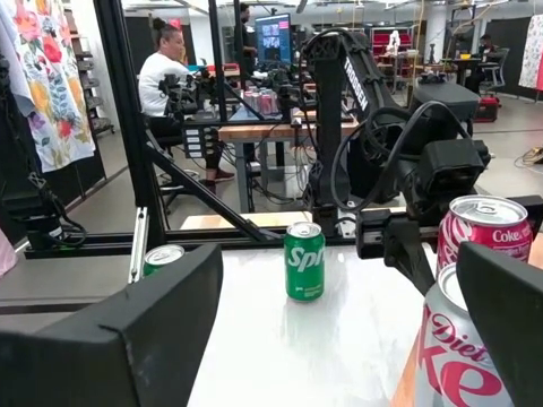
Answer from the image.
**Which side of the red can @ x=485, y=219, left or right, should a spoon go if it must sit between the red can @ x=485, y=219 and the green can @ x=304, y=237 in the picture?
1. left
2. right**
1. left

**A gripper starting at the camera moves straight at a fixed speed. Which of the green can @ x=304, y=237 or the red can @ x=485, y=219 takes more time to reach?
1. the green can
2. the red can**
1. the green can

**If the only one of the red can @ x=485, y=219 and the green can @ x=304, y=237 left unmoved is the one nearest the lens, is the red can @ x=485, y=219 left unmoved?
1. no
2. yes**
2. yes

